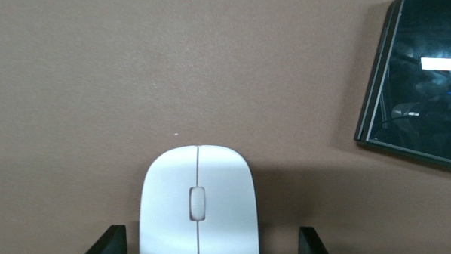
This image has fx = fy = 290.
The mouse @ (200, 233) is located 1.1 inches from the end effector's fingertips.
